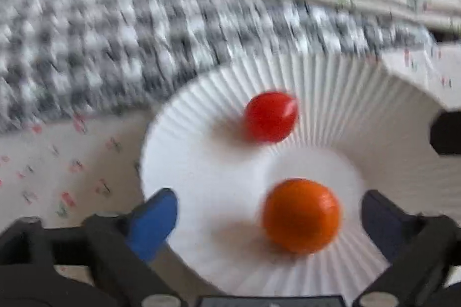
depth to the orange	17.1 centimeters
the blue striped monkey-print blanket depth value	not in view
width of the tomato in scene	3.8 centimeters
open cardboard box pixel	no open cardboard box visible
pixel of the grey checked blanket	(51, 33)
